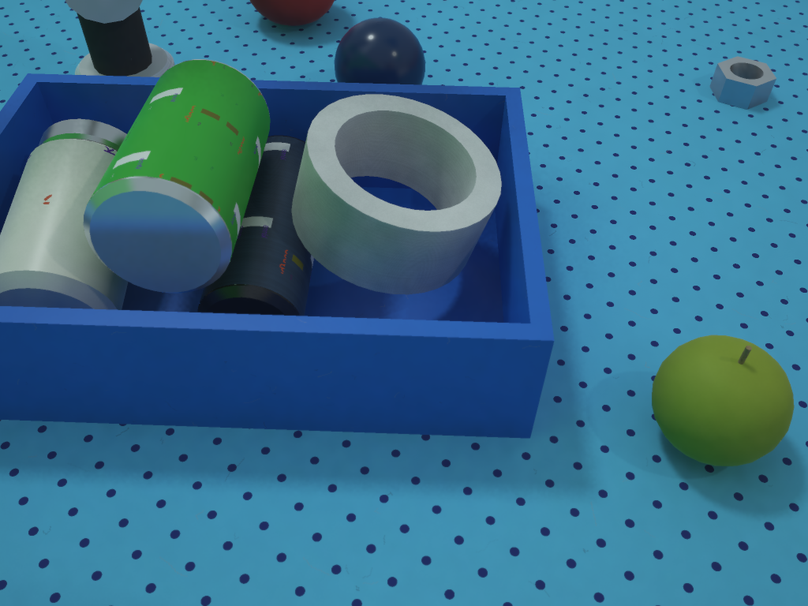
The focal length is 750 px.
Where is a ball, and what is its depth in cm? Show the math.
Location: (379, 54)
Edge pixels: (337, 49), (422, 51)
Size in the image = sqrt((422 - 337)^2 + (51 - 49)^2) = 85 px
Physical size: about 6.0 cm
Distance = focal length * physical size / size in the image = 750 * 6.0 / 85 = 52.9 cm
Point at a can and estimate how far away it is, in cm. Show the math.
Location: (181, 180)
Edge pixels: (123, 141), (244, 211)
Size in the image = sqrt((244 - 123)^2 + (211 - 141)^2) = 140 px
Physical size: about 6.3 cm
Distance = focal length * physical size / size in the image = 750 * 6.3 / 140 = 33.8 cm
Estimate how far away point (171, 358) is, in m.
0.333
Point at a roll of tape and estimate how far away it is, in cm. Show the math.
Location: (380, 228)
Edge pixels: (302, 156), (481, 233)
Size in the image = sqrt((481 - 302)^2 + (233 - 156)^2) = 195 px
Physical size: about 9.8 cm
Distance = focal length * physical size / size in the image = 750 * 9.8 / 195 = 37.7 cm
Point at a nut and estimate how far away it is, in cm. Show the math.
Location: (742, 82)
Edge pixels: (713, 74), (771, 90)
Size in the image = sqrt((771 - 713)^2 + (90 - 74)^2) = 60 px
Physical size: about 4.4 cm
Distance = focal length * physical size / size in the image = 750 * 4.4 / 60 = 55.0 cm
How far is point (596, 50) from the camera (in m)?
0.635
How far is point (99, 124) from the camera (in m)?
0.412
